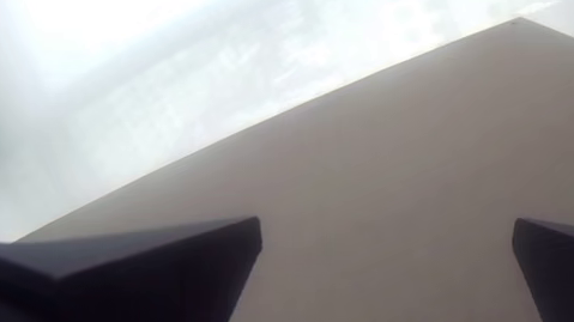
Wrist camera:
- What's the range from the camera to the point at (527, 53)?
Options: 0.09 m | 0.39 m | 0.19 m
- 0.39 m
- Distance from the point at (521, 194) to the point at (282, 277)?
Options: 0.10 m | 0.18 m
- 0.18 m
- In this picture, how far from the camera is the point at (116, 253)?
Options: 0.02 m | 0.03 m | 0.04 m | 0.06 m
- 0.06 m
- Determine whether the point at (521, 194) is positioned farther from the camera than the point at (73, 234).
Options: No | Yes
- No
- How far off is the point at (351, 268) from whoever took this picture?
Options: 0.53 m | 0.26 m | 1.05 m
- 0.26 m
